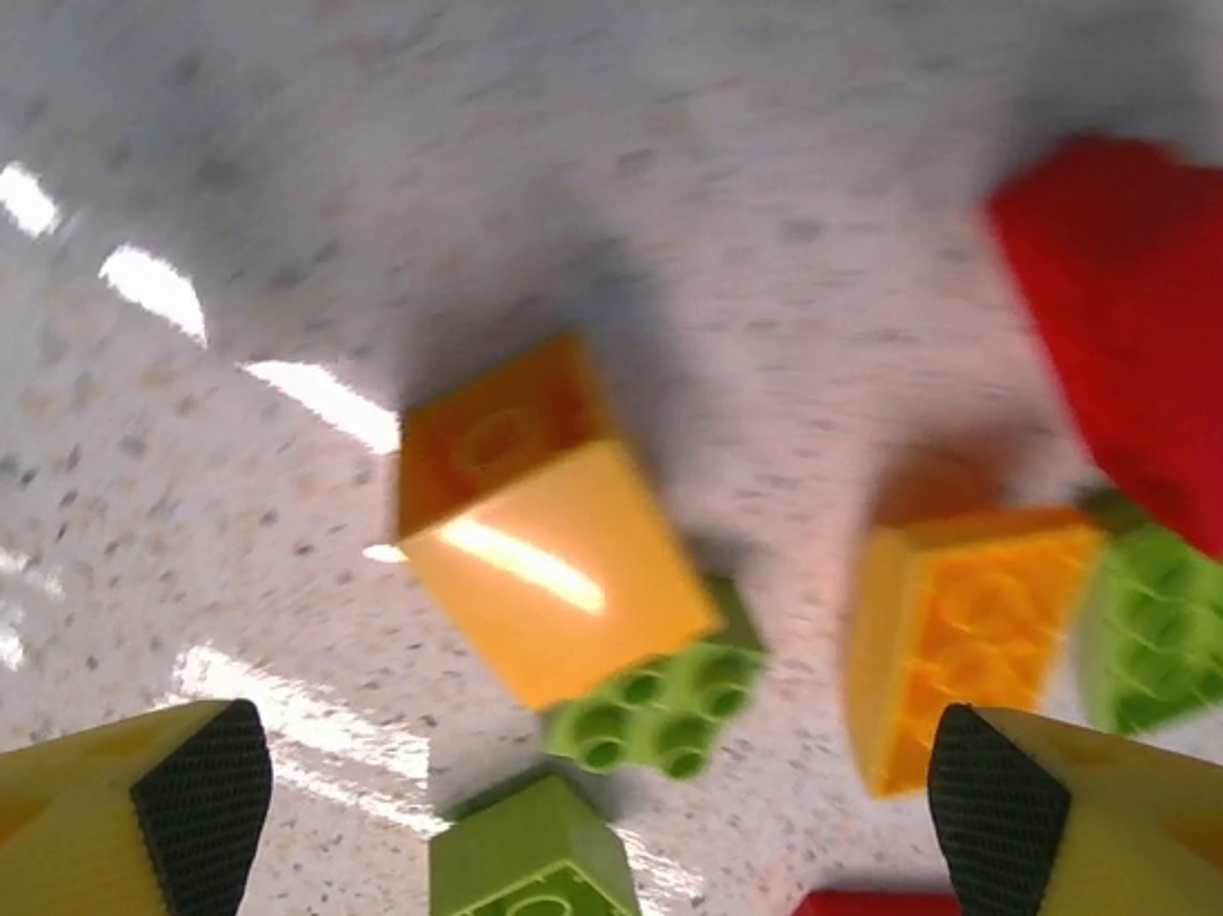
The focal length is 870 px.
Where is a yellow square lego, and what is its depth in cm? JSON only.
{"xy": [534, 532], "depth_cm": 11.0}
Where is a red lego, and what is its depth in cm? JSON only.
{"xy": [1148, 287], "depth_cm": 10.8}
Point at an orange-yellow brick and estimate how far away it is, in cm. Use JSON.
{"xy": [966, 599], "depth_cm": 14.8}
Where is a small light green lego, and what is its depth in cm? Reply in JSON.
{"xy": [659, 714], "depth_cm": 15.2}
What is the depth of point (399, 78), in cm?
10.9
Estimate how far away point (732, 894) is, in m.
0.22
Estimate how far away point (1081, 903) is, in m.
0.07
